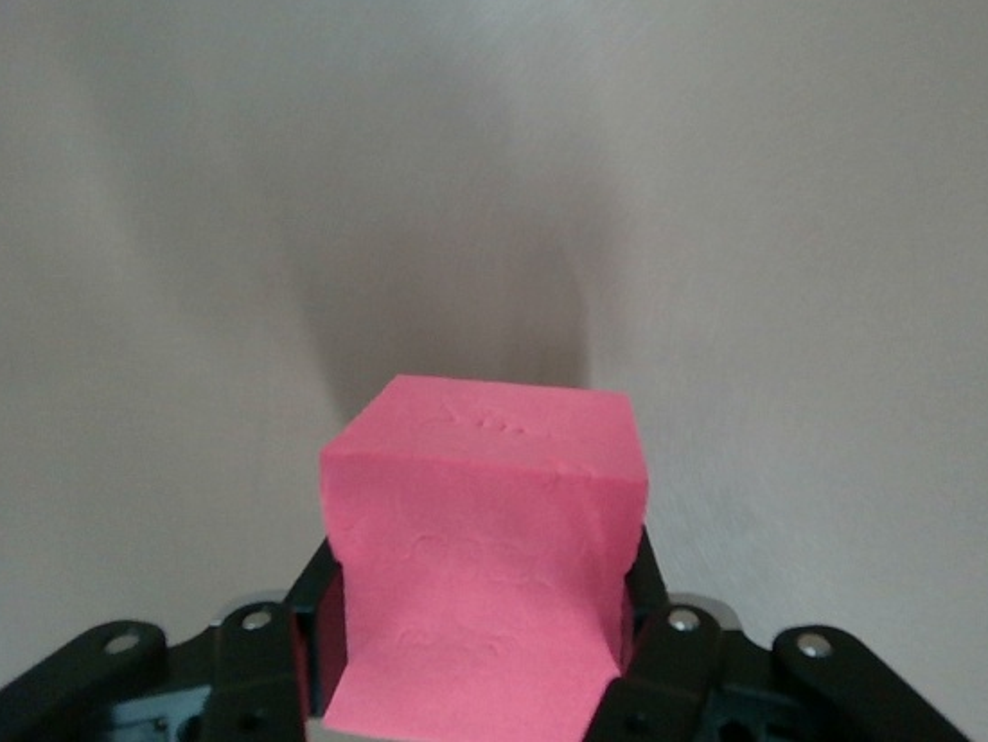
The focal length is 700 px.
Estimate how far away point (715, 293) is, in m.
0.21
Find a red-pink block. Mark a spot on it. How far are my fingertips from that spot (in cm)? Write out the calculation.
Where the fingertips would meet: at (488, 581), depth ≈ 16.4 cm
Red-pink block: at (484, 503), depth ≈ 12.7 cm
Ahead = object depth - fingertip depth = 12.7 - 16.4 = -3.7 cm
Right of the fingertips ≈ 0.2 cm
Down from the fingertips ≈ -2.8 cm
Straight-line distance = √(ahead² + right² + down²) = √((-3.7)² + 0.2² + (-2.8)²) = 4.6 cm
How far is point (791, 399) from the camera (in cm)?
21.4
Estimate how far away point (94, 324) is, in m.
0.21
